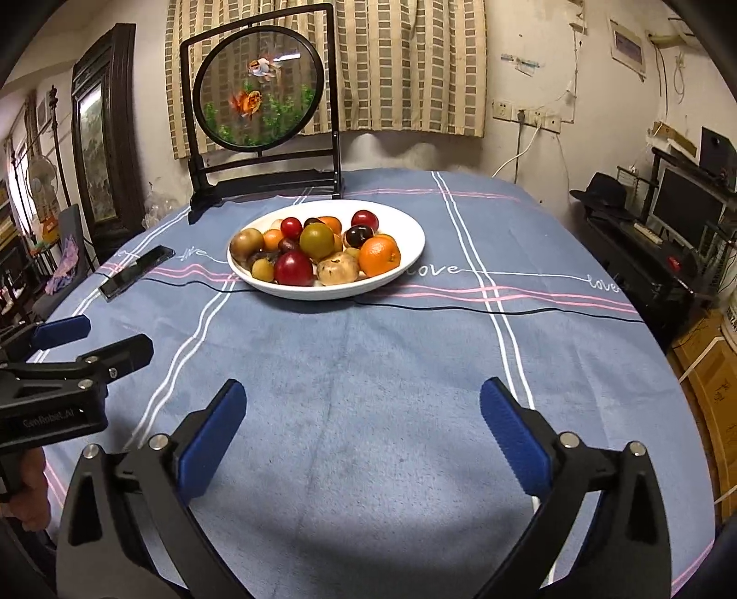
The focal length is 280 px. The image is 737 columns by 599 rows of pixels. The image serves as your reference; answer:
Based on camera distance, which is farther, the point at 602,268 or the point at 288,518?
the point at 602,268

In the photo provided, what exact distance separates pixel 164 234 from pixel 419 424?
60.4 cm

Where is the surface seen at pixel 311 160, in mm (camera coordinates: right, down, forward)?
(-238, -624, 1134)

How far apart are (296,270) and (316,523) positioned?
0.23 meters

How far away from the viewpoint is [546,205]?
1.09m

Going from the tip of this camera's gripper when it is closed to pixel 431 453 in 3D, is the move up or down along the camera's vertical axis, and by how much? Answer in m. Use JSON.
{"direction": "down", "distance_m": 0.065}

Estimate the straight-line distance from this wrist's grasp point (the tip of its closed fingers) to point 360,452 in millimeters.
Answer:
75

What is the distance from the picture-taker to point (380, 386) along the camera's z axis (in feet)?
0.69

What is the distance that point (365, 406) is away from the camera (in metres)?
0.20

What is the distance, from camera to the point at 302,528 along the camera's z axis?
0.415ft

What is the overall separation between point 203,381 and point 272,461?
0.10m

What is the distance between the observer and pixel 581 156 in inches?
35.66

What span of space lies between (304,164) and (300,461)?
48.61 inches

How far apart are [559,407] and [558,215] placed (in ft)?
4.30

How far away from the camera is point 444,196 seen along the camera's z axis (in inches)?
20.26

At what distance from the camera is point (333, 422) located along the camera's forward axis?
188 millimetres

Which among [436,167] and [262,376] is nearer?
[262,376]

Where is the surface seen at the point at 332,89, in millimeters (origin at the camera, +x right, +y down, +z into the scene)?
(-64, -418, 445)

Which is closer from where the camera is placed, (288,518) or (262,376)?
(288,518)

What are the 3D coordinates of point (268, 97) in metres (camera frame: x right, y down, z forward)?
(-0.199, -0.420, 0.452)

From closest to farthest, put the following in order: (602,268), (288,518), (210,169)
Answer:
(288,518) < (602,268) < (210,169)

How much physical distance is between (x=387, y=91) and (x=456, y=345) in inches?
40.64

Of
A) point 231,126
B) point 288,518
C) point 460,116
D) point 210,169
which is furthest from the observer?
point 460,116

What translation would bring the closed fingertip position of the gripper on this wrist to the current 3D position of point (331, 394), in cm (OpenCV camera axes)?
(-2.6, 3.4, 7.8)

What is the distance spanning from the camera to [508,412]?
2.98 inches

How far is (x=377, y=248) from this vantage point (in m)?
0.29

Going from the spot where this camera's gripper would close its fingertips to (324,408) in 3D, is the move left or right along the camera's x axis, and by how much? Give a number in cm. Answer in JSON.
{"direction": "left", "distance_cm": 3.1}
